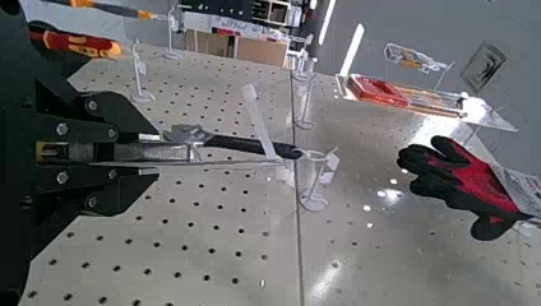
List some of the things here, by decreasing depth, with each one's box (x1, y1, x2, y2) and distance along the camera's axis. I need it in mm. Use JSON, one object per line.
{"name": "white pegboard hook", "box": [295, 74, 316, 130], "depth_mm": 497}
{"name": "white pegboard hook", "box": [130, 40, 156, 102], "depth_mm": 465}
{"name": "red packaged tool", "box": [347, 74, 408, 107], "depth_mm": 447}
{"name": "white pegboard hook", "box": [299, 147, 339, 212], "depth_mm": 370}
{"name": "red black work glove", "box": [397, 136, 532, 241], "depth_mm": 319}

